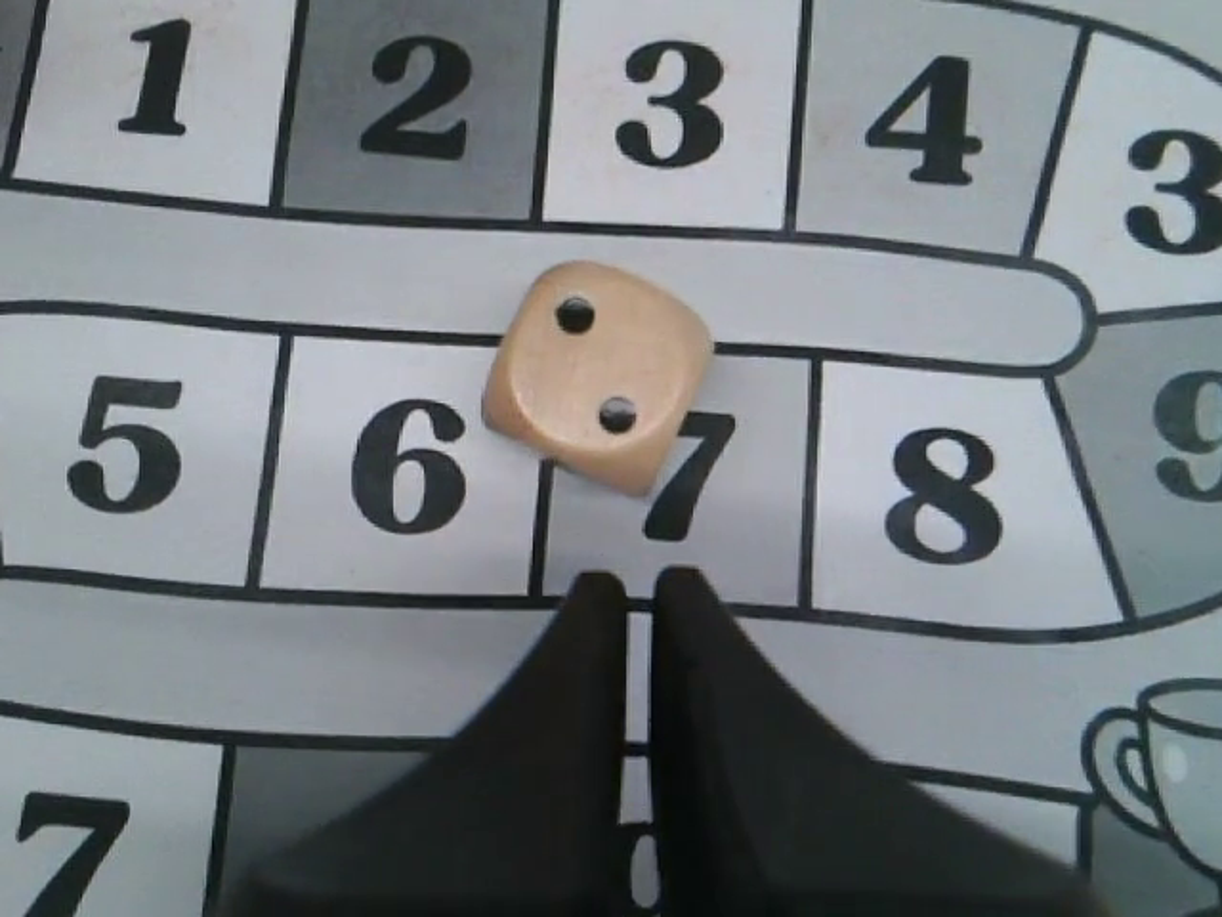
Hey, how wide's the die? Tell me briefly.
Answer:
Roughly 2.9 centimeters.
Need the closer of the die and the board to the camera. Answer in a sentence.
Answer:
That would be the die.
